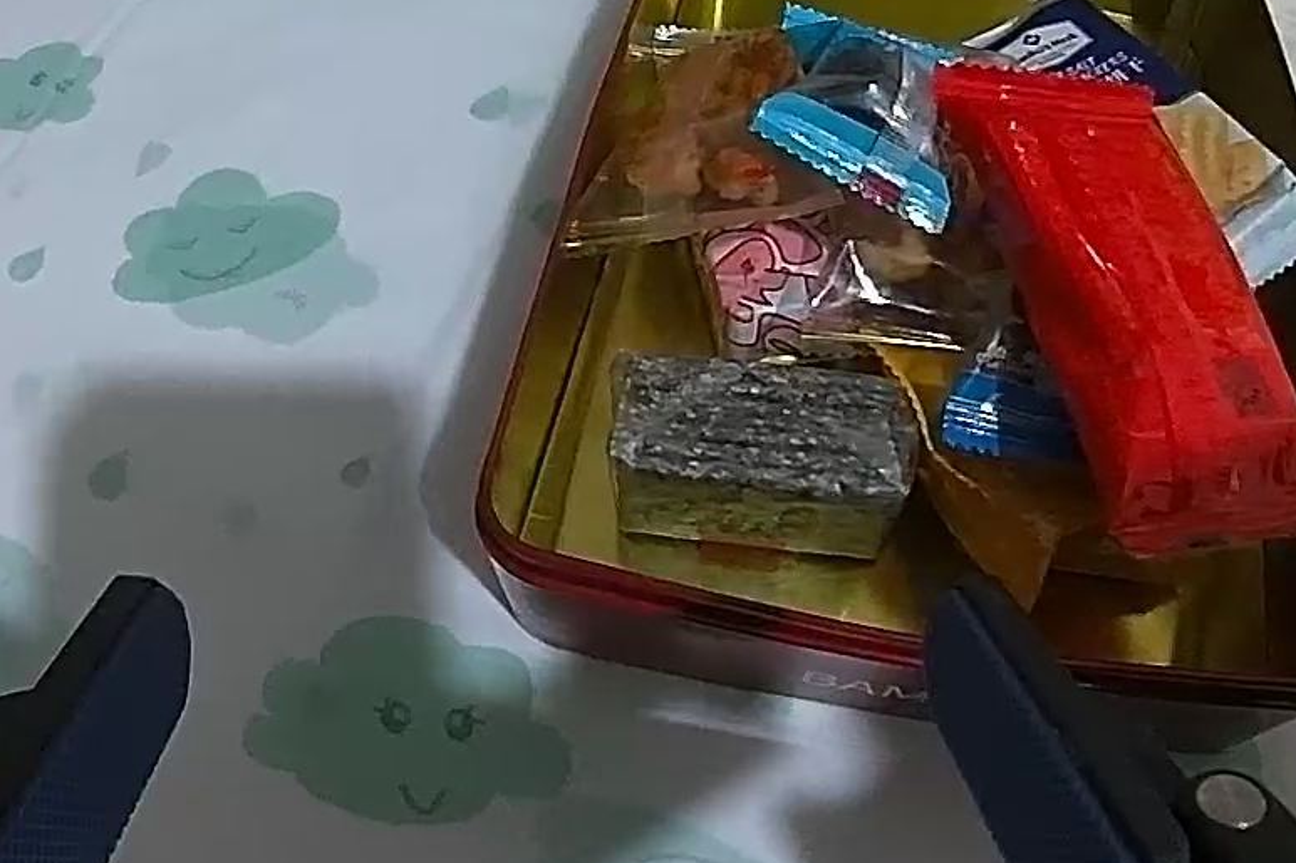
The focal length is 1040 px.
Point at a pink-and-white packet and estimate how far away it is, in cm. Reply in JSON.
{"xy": [765, 285], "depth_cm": 22.6}
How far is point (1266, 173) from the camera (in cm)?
19.7
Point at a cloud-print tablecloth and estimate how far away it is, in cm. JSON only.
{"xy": [228, 109], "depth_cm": 31.0}
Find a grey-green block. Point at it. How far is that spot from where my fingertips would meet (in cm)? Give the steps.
Where the fingertips would meet: pixel (554, 576), depth ≈ 13.1 cm
Grey-green block: pixel (756, 453), depth ≈ 19.0 cm
Ahead = object depth - fingertip depth = 19.0 - 13.1 = 5.9 cm
Right of the fingertips ≈ 3.8 cm
Down from the fingertips ≈ -0.7 cm
Total distance = √(ahead² + right² + down²) = √(5.9² + 3.8² + (-0.7)²) = 7.1 cm
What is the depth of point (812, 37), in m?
0.22
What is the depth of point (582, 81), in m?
0.30
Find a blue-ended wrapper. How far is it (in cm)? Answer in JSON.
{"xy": [849, 134], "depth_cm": 19.8}
